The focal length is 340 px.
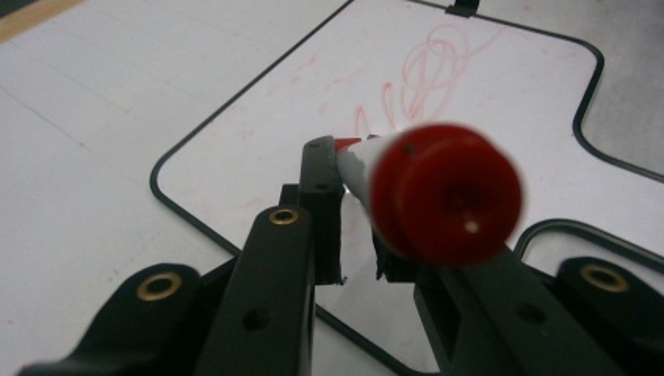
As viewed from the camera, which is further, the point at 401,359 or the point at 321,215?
the point at 401,359

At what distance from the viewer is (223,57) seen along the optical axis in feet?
0.720

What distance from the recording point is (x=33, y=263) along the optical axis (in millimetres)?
143

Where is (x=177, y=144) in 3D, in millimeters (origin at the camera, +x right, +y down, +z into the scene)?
(-78, -22, 173)

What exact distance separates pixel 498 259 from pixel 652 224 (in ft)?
0.365

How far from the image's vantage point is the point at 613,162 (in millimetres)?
145

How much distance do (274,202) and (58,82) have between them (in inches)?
7.24

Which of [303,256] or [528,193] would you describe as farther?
[528,193]

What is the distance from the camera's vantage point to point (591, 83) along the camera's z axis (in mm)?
174

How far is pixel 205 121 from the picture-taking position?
18.2cm

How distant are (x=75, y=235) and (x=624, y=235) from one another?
225 mm

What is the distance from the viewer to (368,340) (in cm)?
11.3

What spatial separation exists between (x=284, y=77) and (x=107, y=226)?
11.9cm

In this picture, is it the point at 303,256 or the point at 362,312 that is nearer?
the point at 303,256

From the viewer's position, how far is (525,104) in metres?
0.169

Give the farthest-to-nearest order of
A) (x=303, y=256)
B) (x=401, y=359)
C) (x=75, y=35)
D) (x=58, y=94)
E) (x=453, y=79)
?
(x=75, y=35) > (x=58, y=94) > (x=453, y=79) > (x=401, y=359) > (x=303, y=256)

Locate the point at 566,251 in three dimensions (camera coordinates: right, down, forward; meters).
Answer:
(0.090, 0.024, 0.128)

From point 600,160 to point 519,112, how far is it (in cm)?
4.1

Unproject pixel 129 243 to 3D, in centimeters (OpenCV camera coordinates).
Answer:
(-8.7, 2.4, 14.5)

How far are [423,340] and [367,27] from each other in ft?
0.619

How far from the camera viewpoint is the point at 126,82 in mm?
212

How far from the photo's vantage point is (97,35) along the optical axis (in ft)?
0.816

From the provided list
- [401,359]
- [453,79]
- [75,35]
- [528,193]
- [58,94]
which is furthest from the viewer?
[75,35]
